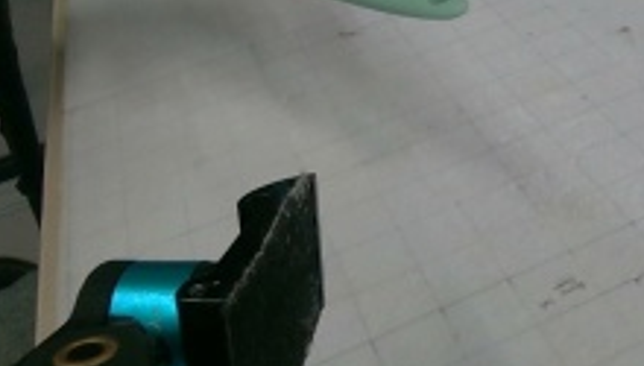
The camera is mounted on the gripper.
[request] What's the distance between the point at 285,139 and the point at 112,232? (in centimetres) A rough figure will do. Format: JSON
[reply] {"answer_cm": 8}
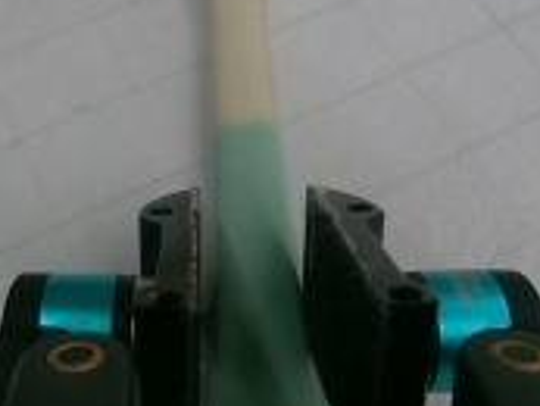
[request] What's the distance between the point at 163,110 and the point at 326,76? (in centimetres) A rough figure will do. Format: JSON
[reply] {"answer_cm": 3}
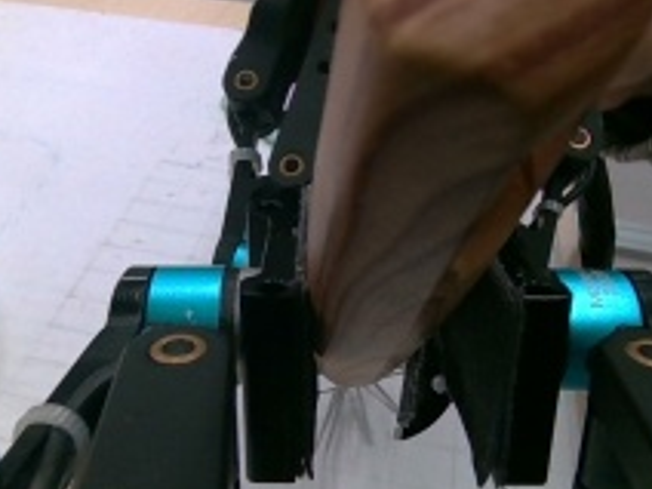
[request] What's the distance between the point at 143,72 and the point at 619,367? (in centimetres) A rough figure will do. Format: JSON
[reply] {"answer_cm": 48}
